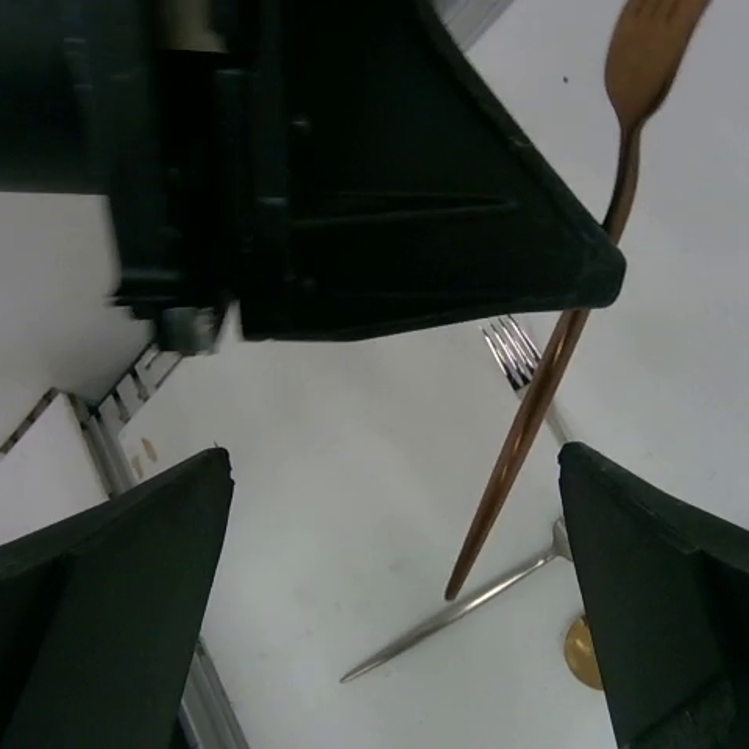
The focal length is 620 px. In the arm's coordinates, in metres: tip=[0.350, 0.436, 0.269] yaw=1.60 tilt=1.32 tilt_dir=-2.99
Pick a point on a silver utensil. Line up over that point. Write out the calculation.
Silver utensil: at (484, 593)
Where the gripper would land: (394, 458)
Gap right in the picture: about -0.068 m (measured parallel to the ground, though from here the point appears right of the landing spot)
Gap up in the picture: about -0.012 m
Picture right, in the arm's axes = (cos(yaw), sin(yaw)) = (cos(1.60), sin(1.60)) = (-0.029, 1.000)
Picture up, in the arm's axes = (-sin(yaw), cos(yaw)) = (-1.000, -0.029)
Move = gap right * picture right + gap up * picture up = -0.068 * (-0.029, 1.000) + (-0.012) * (-1.000, -0.029) = (0.014, -0.068) m
Target = tip + move = (0.350, 0.436) + (0.014, -0.068) = (0.364, 0.368) m
Length of the move = sqrt(0.014^2 + (-0.068)^2) = 0.069 m
Lined up already (within 0.02 m)? 0.069 >= 0.02, so no
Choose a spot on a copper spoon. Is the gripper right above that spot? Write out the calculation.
Copper spoon: at (654, 30)
Where the gripper would land: (394, 458)
Gap right in the picture: about 0.075 m
Gap up in the picture: about 0.071 m
Picture right, in the arm's axes = (cos(yaw), sin(yaw)) = (cos(1.60), sin(1.60)) = (-0.029, 1.000)
Picture up, in the arm's axes = (-sin(yaw), cos(yaw)) = (-1.000, -0.029)
Move = gap right * picture right + gap up * picture up = 0.075 * (-0.029, 1.000) + 0.071 * (-1.000, -0.029) = (-0.073, 0.073) m
Target = tip + move = (0.350, 0.436) + (-0.073, 0.073) = (0.277, 0.509) m
Length of the move = sqrt((-0.073)^2 + 0.073^2) = 0.103 m
Lined up (within 0.02 m)? 0.103 >= 0.02, so no
